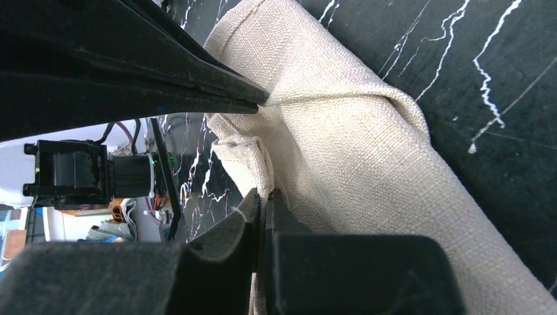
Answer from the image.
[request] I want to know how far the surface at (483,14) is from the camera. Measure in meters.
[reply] 0.079 meters
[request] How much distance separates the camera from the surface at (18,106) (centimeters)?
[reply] 6.9 centimeters
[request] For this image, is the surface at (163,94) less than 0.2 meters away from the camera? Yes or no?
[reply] yes
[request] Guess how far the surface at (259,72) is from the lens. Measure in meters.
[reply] 0.136 meters
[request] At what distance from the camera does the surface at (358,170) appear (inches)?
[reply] 4.0 inches
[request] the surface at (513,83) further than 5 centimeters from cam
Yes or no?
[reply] yes
